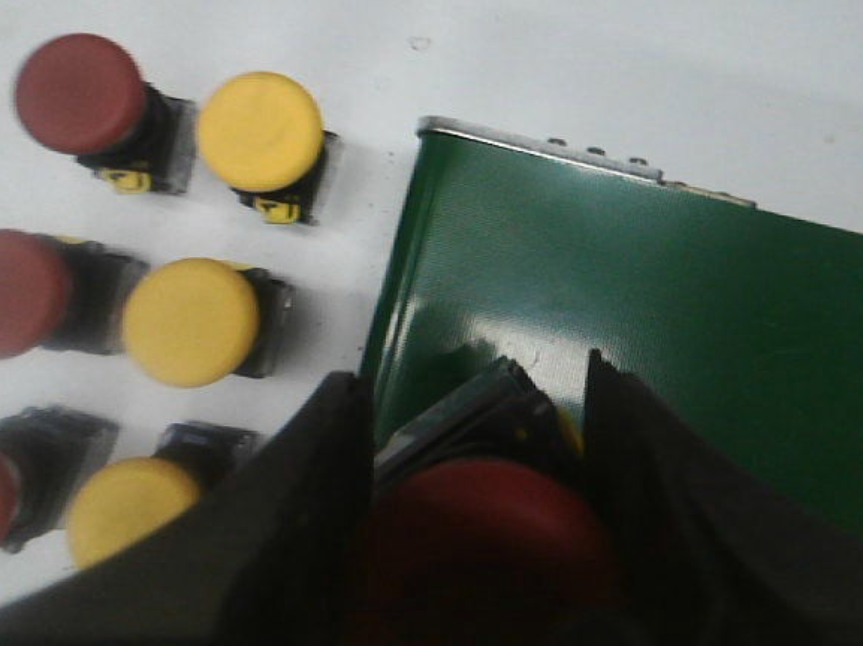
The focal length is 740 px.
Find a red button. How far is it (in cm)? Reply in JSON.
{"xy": [81, 93], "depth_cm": 22.6}
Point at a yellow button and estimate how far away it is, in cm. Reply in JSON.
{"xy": [260, 123], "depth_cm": 22.9}
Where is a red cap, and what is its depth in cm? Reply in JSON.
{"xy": [8, 485], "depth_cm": 21.8}
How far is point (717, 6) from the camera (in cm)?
32.0
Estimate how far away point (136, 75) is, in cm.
23.0
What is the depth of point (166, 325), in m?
0.22
